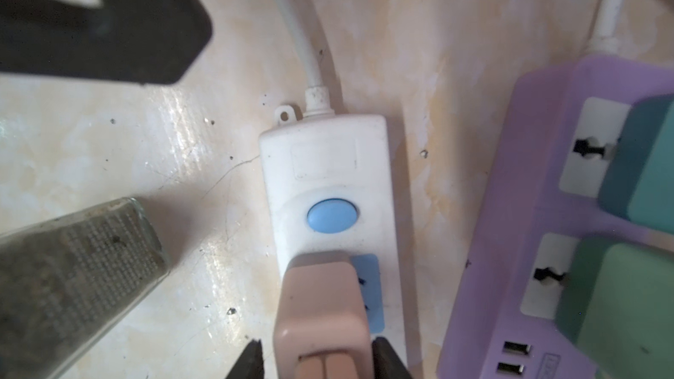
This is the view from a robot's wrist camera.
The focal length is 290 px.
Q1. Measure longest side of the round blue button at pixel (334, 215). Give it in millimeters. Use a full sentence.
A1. At full length, the round blue button at pixel (334, 215) measures close to 20mm.

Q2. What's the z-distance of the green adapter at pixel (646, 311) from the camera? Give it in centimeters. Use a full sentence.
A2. The estimated depth of the green adapter at pixel (646, 311) from the camera is 8.7cm.

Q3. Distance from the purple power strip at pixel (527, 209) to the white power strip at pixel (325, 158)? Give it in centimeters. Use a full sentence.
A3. In the real scene, the white power strip at pixel (325, 158) and the purple power strip at pixel (527, 209) are separated by 8.4cm, point to point.

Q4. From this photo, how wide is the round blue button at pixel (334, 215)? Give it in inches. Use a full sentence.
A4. To fit around the round blue button at pixel (334, 215), the fingers should spread 0.5in.

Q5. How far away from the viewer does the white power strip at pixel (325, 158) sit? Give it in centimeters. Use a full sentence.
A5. The distance from the camera to the white power strip at pixel (325, 158) is 11.0cm.

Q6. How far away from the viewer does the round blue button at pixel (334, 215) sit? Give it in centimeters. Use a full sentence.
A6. In this image, the depth of the round blue button at pixel (334, 215) is roughly 11.1cm.

